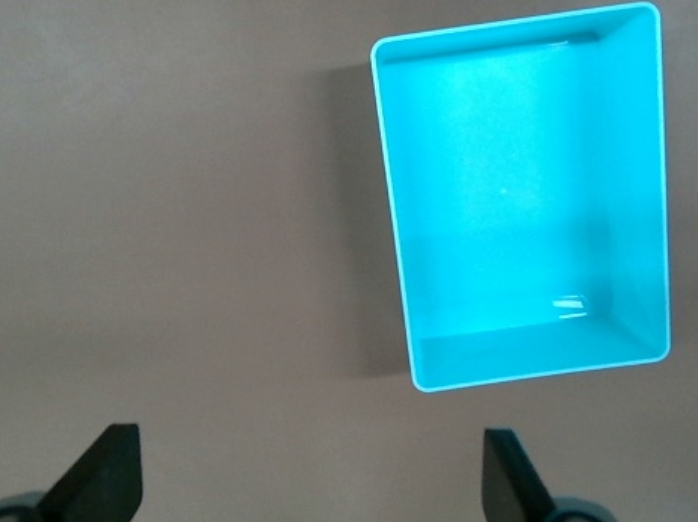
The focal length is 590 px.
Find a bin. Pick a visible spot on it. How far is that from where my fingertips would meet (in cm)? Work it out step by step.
Where the fingertips would meet: at (317, 441), depth ≈ 16.4 cm
Bin: at (518, 180), depth ≈ 60.6 cm
Forward = object depth - fingertip depth = 60.6 - 16.4 = 44.2 cm
Right of the fingertips ≈ 18.0 cm
Down from the fingertips ≈ -11.0 cm
Distance = √(forward² + right² + down²) = √(44.2² + 18.0² + (-11.0)²) = 49.0 cm
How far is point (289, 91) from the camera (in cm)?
59.0
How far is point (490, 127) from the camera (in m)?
0.595
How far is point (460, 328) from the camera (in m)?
0.638
